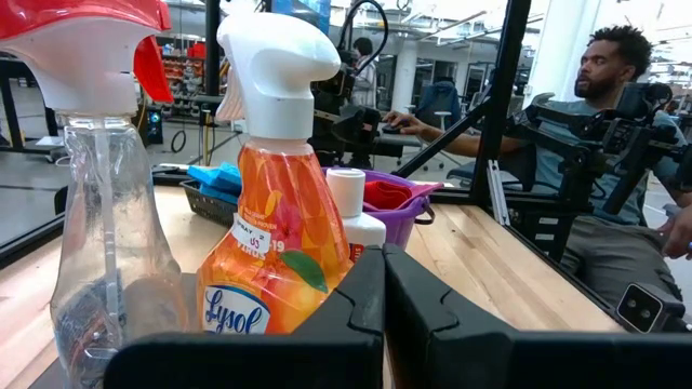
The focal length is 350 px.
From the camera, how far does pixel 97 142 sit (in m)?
0.154

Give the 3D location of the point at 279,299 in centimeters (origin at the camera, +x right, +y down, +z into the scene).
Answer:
(-3.3, 4.8, 16.4)

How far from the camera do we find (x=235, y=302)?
0.176 m

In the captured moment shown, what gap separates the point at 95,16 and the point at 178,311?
0.147m

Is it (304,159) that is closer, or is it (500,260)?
(304,159)

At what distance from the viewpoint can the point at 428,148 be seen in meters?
0.745

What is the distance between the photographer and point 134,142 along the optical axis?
0.555ft

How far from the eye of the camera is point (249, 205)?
169mm

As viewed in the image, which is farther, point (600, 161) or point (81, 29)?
point (600, 161)

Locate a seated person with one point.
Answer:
[595, 107]

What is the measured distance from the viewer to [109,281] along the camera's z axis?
164 millimetres

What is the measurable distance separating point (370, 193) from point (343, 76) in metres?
0.282

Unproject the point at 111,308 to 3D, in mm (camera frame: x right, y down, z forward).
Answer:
(-113, 53, 166)

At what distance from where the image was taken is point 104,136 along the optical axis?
0.156 metres

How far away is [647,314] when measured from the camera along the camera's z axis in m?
0.374

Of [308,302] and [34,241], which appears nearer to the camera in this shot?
[308,302]

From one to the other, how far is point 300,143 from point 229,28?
0.192 feet

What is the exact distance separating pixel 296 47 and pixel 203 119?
1.273 m
